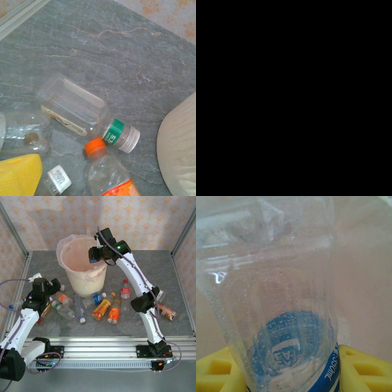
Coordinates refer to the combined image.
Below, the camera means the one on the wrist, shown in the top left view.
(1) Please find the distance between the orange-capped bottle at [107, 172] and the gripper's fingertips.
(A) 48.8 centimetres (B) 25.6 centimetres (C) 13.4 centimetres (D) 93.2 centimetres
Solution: (C) 13.4 centimetres
